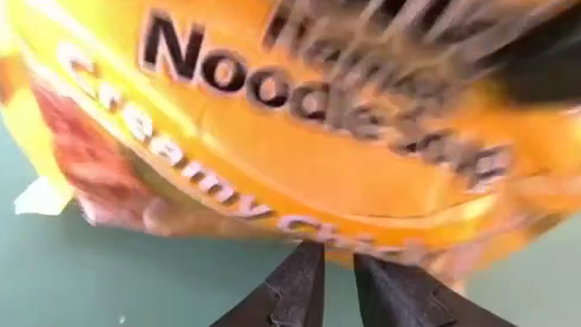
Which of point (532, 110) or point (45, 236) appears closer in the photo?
point (532, 110)

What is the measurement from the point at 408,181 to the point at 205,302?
3.21 inches

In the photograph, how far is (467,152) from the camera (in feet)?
0.222

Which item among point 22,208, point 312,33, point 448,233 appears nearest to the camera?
point 312,33

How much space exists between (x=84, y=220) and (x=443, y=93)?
0.110 meters

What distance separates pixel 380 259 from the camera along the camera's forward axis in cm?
8.4

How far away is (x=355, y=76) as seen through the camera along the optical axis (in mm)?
61

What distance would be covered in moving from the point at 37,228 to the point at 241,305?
0.085 m

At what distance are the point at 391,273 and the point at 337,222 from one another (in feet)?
0.052

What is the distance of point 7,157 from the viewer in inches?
4.72

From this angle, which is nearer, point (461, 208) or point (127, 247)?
point (461, 208)

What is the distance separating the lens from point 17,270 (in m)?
0.113

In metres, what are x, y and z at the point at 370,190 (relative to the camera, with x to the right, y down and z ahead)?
(0.015, 0.005, 0.072)

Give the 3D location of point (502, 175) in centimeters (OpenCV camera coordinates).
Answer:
(4.0, 0.2, 7.0)

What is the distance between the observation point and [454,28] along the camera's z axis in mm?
56

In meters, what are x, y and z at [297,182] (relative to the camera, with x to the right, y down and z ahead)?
(0.001, 0.004, 0.071)

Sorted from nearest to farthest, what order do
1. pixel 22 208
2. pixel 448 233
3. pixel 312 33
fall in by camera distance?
1. pixel 312 33
2. pixel 448 233
3. pixel 22 208

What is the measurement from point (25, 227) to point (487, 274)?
161 mm

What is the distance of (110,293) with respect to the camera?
0.382 feet

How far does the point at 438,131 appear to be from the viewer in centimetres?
6.6

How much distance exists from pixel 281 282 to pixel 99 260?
7.3 cm

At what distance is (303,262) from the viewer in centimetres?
8.4
